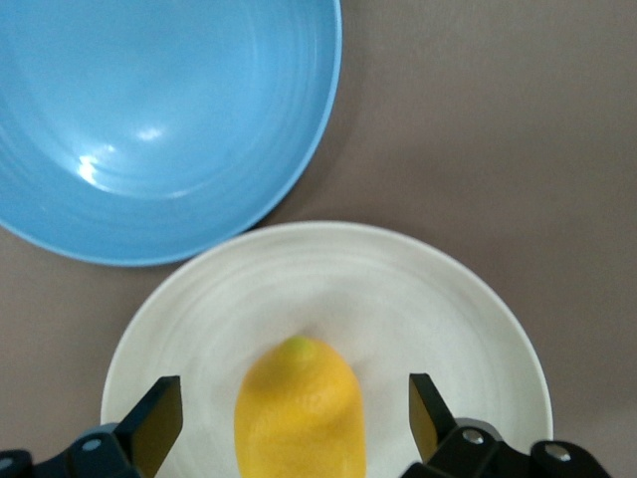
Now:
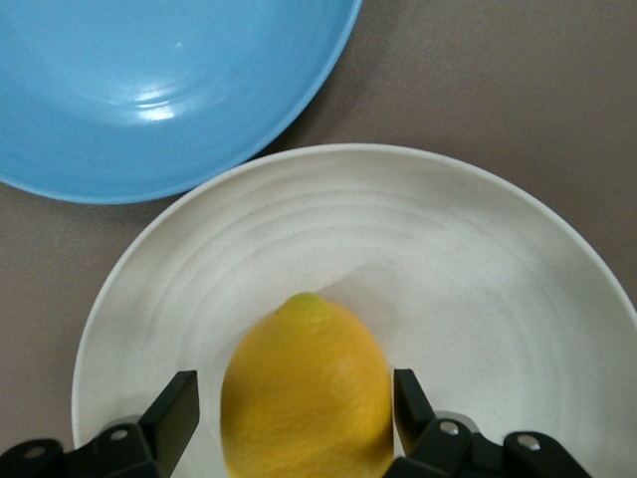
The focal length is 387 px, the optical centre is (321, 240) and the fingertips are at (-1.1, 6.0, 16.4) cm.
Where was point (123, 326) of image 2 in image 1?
[143, 348]
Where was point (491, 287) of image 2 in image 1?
[432, 321]
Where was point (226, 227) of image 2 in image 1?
[223, 278]
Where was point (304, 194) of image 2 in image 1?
[286, 253]
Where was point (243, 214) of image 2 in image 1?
[237, 268]
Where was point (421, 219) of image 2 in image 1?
[378, 271]
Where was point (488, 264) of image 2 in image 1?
[430, 304]
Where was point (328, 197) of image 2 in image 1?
[305, 254]
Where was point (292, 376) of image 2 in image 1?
[288, 402]
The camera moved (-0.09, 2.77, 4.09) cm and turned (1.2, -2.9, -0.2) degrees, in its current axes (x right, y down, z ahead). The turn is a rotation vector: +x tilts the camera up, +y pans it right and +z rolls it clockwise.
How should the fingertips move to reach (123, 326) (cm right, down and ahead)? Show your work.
Same point in image 1: (143, 348)
Lens distortion: small
With the camera's turn undone = (143, 348) rotated by (-1.2, 2.9, 0.2) degrees = (165, 354)
Disparity in x = 165 − 123 = 42 px
Pixels from centre = 165 − 321 = -156 px
Depth = (focal length × move right − pixels from centre × move ahead) ÷ disparity = (387 × (-0.09) − (-156) × 4.09) ÷ 42 = (-34.83 − (-638.04)) ÷ 42 = 603.21 ÷ 42 = 14.4 cm
Right of the camera = (x − centre x) × depth ÷ focal length = (123 − 321) × 14.4 ÷ 387 = -7.4 cm
Down from the camera = (y − centre y) × depth ÷ focal length = (326 − 240) × 14.4 ÷ 387 = 3.2 cm
Offset = (right, down, depth) − fingertips = (-7.4, 3.2, 14.4) − (-1.1, 6.0, 16.4) = (-6.3, -2.8, -2.0) cm
Between the fingers? no
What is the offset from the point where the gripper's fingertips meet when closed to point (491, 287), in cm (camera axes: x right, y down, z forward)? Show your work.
Same point in image 1: (432, 321)
Lens distortion: small
With the camera's turn undone = (432, 321) rotated by (-1.2, 2.9, 0.2) degrees = (454, 331)
Disparity in y = 331 − 287 = 44 px
Pixels from centre = 331 − 240 = 91 px
Depth = (focal length × move down − pixels from centre × move ahead) ÷ disparity = (387 × 2.77 − 91 × 4.09) ÷ 44 = (1071.99 − 372.19) ÷ 44 = 699.8 ÷ 44 = 15.9 cm
Right of the camera = (x − centre x) × depth ÷ focal length = (491 − 321) × 15.9 ÷ 387 = 7.0 cm
Down from the camera = (y − centre y) × depth ÷ focal length = (287 − 240) × 15.9 ÷ 387 = 1.9 cm
Offset = (right, down, depth) − fingertips = (7.0, 1.9, 15.9) − (-1.1, 6.0, 16.4) = (8.1, -4.1, -0.5) cm
Between the fingers? no
